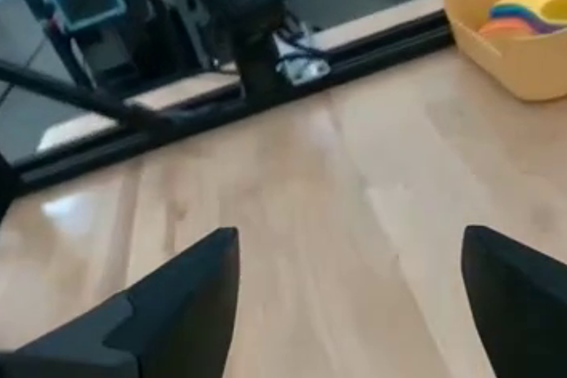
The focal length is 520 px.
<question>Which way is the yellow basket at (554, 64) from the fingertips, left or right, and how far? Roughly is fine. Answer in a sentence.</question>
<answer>The left/right gap between the gripper fingers and the yellow basket measures 224 mm right.</answer>
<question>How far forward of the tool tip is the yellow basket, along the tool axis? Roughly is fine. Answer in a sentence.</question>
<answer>To be level with the yellow basket, the gripper must still advance 377 mm.</answer>
